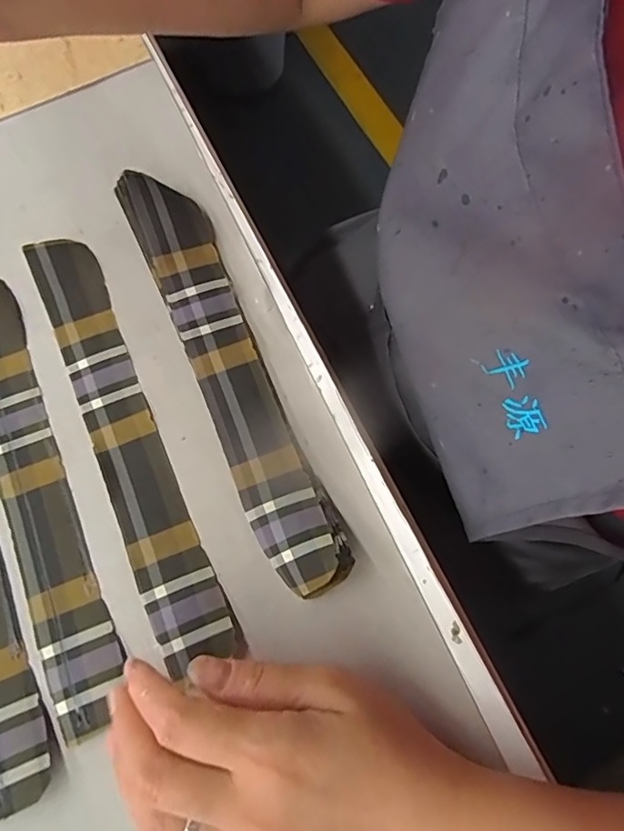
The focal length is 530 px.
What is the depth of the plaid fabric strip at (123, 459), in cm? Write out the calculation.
Edge pixels: (48, 241), (207, 654)
Actual size ≈ 24.2 cm
Apparent size = √((207 − 48)² + (654 − 241)²) = 443 px
Distance from the camera = focal length × actual size / apparent size = 530 × 24.2 / 443 = 29.0 cm
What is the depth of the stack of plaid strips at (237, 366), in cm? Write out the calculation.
Edge pixels: (139, 171), (327, 591)
Actual size ≈ 25.1 cm
Apparent size = √((327 − 139)² + (591 − 171)²) = 460 px
Distance from the camera = focal length × actual size / apparent size = 530 × 25.1 / 460 = 28.9 cm
